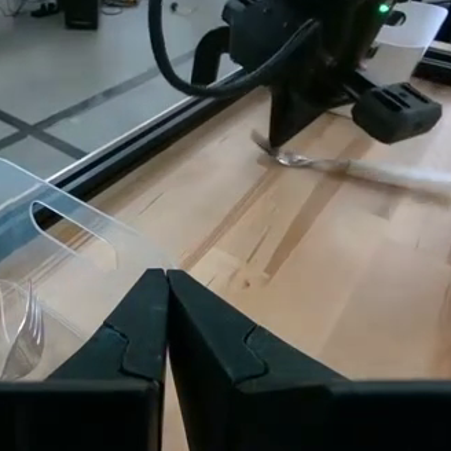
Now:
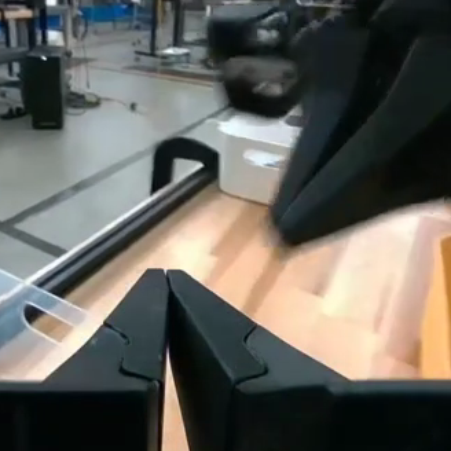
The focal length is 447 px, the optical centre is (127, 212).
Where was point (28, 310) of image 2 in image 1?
[42, 212]
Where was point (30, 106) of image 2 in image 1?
[63, 3]
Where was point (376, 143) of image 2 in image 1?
moved
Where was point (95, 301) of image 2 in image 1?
[122, 208]
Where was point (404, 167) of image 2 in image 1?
moved
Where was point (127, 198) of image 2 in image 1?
[164, 104]
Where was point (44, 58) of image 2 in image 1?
out of view
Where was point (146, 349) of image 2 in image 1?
on the gripper
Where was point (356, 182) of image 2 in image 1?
moved
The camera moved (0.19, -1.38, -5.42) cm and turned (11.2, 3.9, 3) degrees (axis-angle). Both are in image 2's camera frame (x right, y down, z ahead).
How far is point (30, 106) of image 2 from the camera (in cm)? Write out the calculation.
Match in image 1: (63, 3)
Lens distortion: small
With the camera's turn undone = (63, 3) rotated by (-11.2, -3.9, -3) degrees = (29, 104)
Parallax in y = 104 - 106 = -2 px, too small to triangulate
Depth: about 364.7 cm
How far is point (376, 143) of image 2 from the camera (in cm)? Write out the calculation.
Match in image 1: it moved, so can't triangulate
Depth: about 14.3 cm
